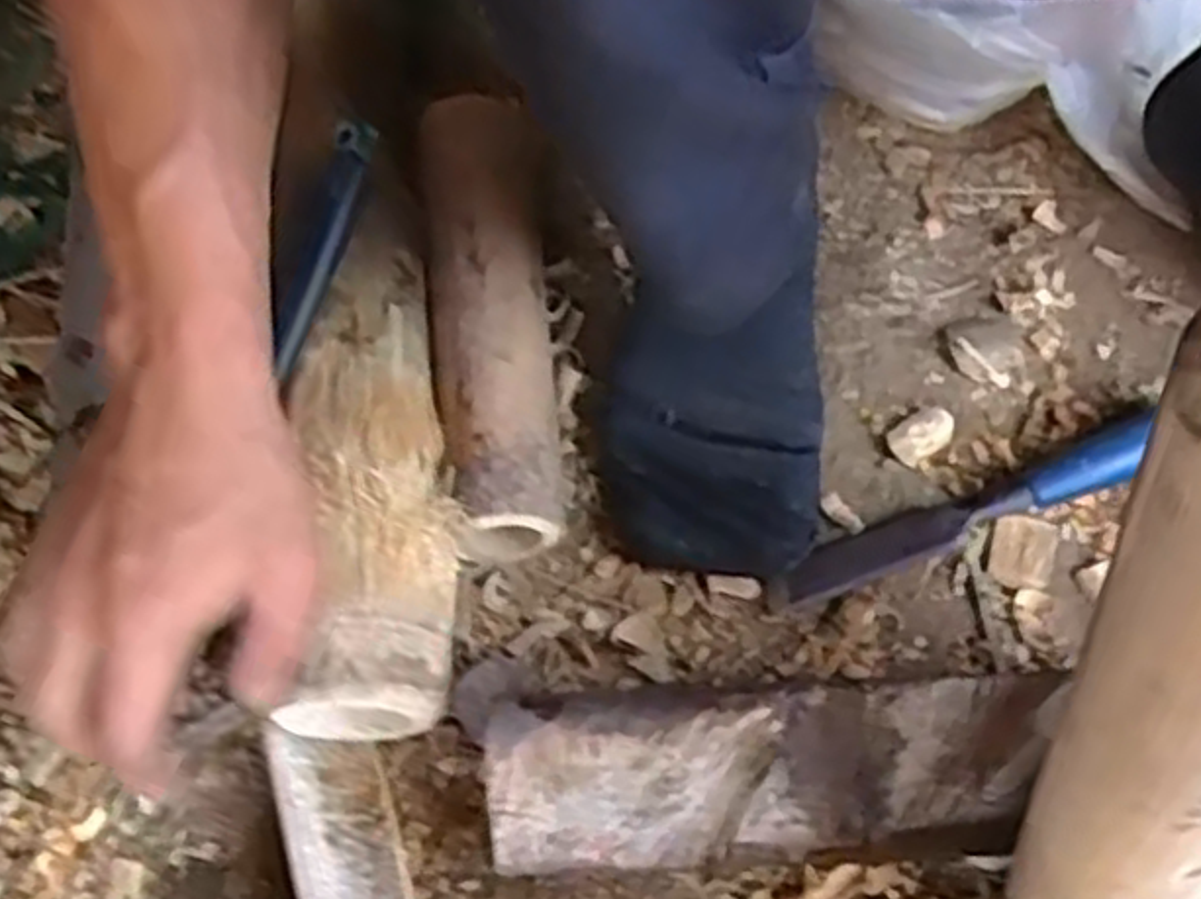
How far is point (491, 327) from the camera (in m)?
0.550
